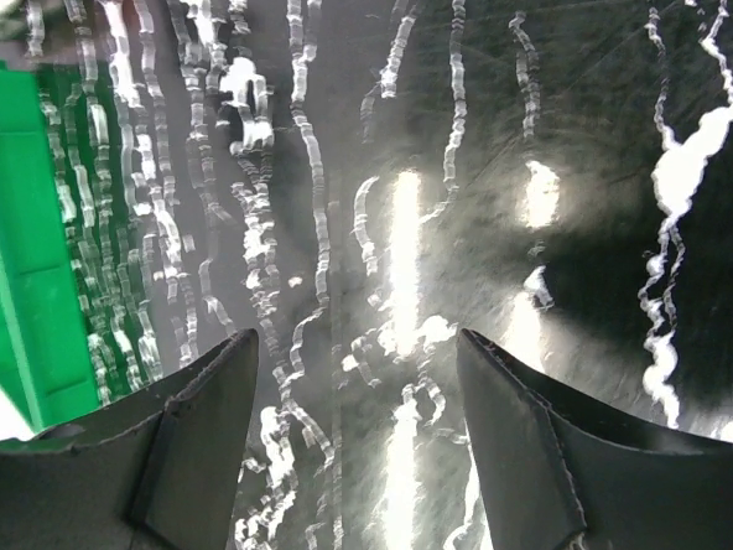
* **point (x=701, y=200) observed depth:** 12 centimetres
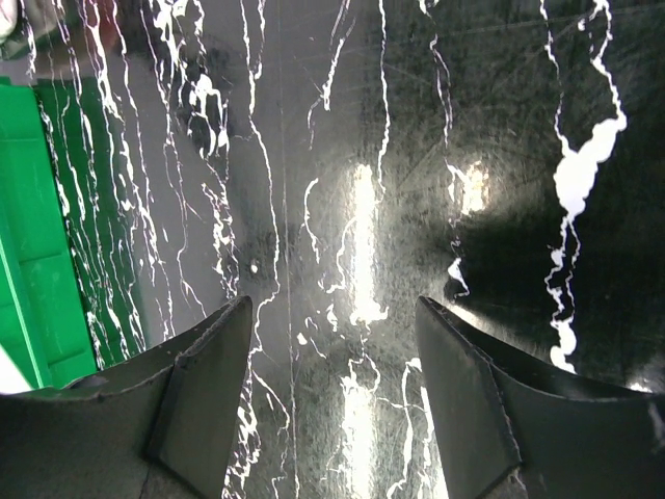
* **point (x=636, y=111) observed depth:** 11 centimetres
